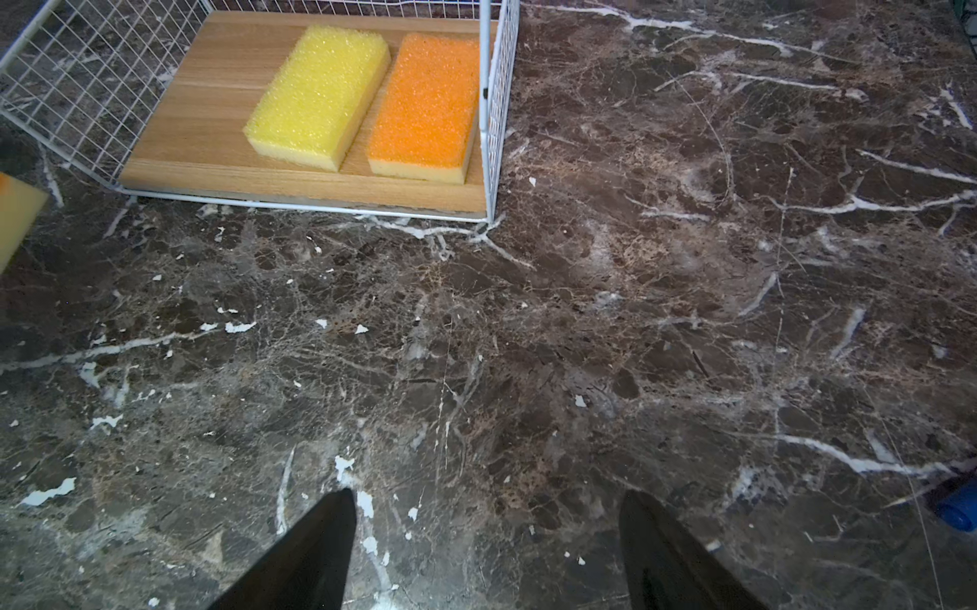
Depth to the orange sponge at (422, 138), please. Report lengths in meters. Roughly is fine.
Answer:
~0.24 m.
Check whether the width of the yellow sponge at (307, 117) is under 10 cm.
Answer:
Yes.
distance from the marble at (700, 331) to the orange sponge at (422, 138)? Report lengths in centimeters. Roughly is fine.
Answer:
~22 cm.
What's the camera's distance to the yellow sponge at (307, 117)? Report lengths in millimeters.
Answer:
~252 mm.
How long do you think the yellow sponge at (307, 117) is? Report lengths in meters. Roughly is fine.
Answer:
~0.12 m.
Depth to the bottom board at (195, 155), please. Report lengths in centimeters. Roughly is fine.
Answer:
~27 cm.
